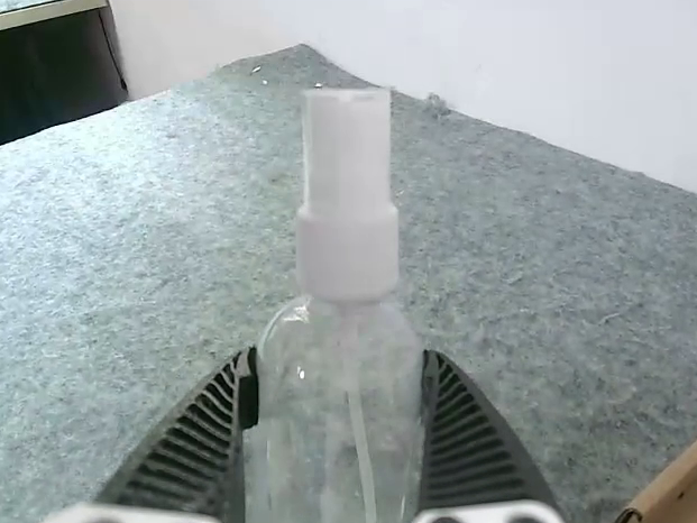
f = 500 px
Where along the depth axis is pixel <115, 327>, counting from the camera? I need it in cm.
I'd say 31.6 cm.
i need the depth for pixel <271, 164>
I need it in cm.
Roughly 46.1 cm from the viewpoint.
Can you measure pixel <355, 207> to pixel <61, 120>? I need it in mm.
About 1216 mm, straight-line.
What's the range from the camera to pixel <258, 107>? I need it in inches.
21.9 in from the camera.
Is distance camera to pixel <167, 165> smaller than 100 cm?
yes
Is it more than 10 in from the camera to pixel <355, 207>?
no
